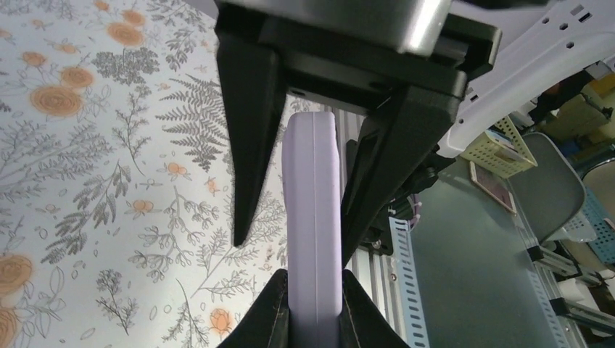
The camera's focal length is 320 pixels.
The range from the camera to the spot at (273, 252) is 356 millimeters.
In this image, the depth of the spot at (365, 267) is roughly 418 millimeters.
The spot at (29, 132) appears at a camera distance of 287 millimeters.
The distance separating the spot at (273, 252) and the spot at (109, 264) is roughly 159 millimeters.
Comparing the spot at (22, 181) and the spot at (157, 146), the more distant object is the spot at (157, 146).
